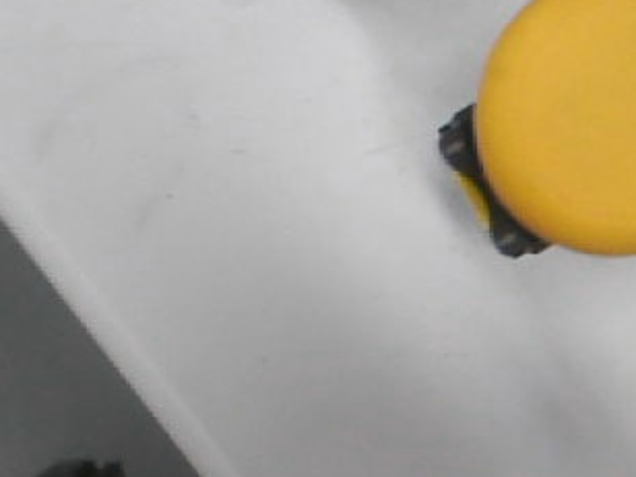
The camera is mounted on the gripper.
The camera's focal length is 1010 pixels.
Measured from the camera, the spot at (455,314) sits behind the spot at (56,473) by ten centimetres.
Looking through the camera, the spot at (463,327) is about twenty-one centimetres away.
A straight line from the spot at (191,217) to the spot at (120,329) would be three centimetres long.
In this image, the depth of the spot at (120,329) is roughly twenty-two centimetres.
